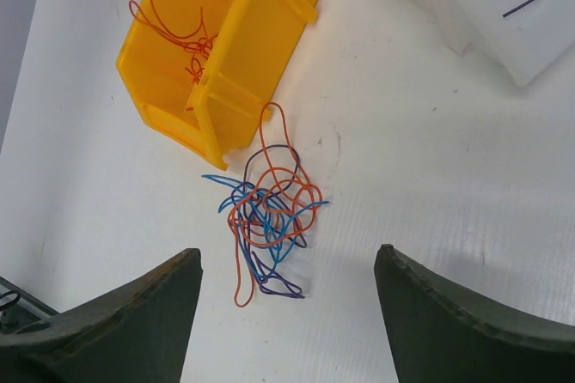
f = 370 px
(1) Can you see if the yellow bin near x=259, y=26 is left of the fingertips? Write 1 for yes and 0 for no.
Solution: 1
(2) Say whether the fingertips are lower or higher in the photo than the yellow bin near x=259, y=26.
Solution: Lower.
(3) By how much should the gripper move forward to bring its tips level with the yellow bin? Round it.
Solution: 19 centimeters.
